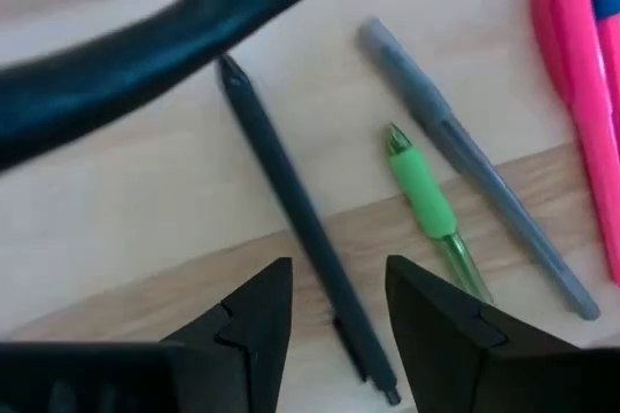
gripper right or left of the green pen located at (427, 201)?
left
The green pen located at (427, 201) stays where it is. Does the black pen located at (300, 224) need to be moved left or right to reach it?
right
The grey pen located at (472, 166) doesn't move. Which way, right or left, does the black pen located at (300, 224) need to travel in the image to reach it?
right
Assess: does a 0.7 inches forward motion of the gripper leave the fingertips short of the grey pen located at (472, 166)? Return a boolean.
true
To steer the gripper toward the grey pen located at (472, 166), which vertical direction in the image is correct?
up
